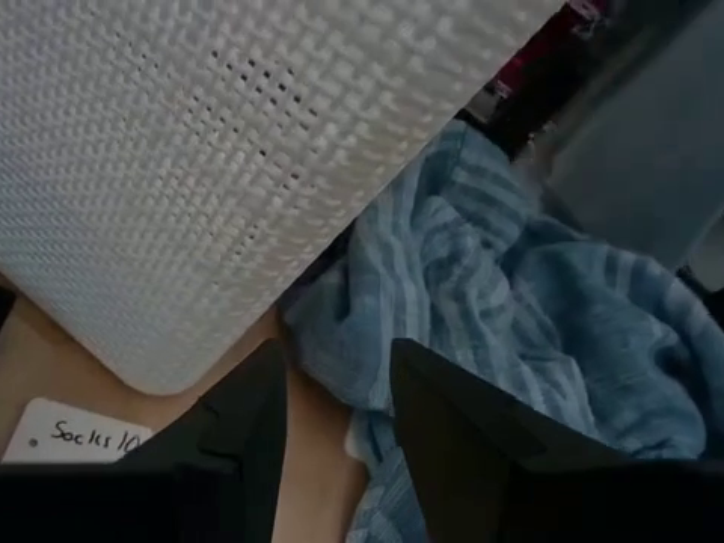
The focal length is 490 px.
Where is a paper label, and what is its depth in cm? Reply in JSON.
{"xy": [76, 438], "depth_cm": 18.4}
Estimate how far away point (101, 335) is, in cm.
19.0
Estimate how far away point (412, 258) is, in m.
0.265
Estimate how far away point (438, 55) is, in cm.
8.6
